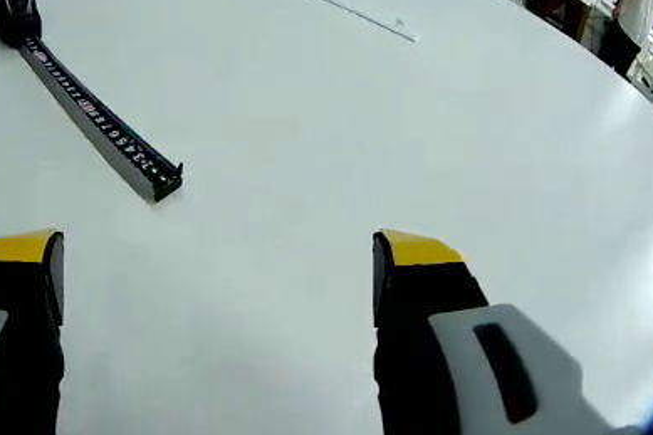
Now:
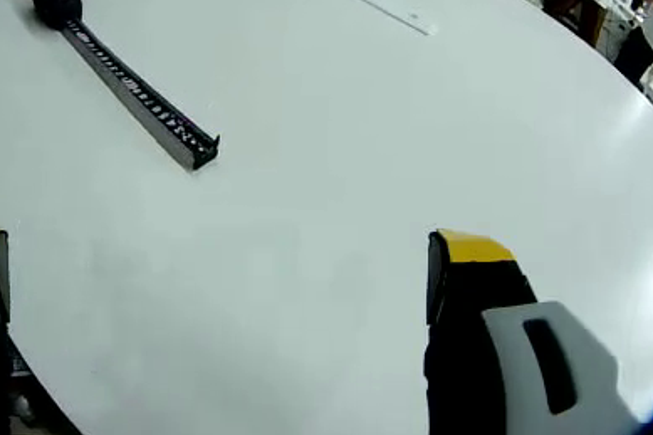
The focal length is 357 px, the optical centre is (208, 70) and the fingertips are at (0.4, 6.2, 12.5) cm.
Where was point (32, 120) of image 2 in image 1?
out of view
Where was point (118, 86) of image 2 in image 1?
[74, 109]
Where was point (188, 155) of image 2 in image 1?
[149, 186]
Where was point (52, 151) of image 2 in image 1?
[4, 180]
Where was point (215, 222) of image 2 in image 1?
[179, 260]
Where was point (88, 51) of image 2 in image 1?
[44, 70]
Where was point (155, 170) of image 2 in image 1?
[114, 201]
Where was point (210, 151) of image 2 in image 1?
[173, 181]
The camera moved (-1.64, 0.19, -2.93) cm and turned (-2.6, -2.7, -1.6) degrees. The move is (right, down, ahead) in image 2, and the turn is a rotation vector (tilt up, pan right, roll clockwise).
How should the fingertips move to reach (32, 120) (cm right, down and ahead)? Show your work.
Match in image 1: out of view, so can't triangulate
Depth: about 28.6 cm
Right of the camera: about -15.5 cm
Down from the camera: about 4.3 cm
From the fingertips = (right, down, depth) - fingertips = (-15.5, 4.3, 28.6) - (0.4, 6.2, 12.5) = (-15.9, -1.9, 16.1) cm
Is that point where the fingertips would close? no
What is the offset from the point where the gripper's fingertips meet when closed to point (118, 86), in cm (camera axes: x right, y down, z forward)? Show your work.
Match in image 1: (74, 109)
Lens distortion: too large to triangulate
Depth: about 31.5 cm
Right of the camera: about -8.1 cm
Down from the camera: about 1.4 cm
From the fingertips = (right, down, depth) - fingertips = (-8.1, 1.4, 31.5) - (0.4, 6.2, 12.5) = (-8.5, -4.8, 19.0) cm
Is that point where the fingertips would close? no
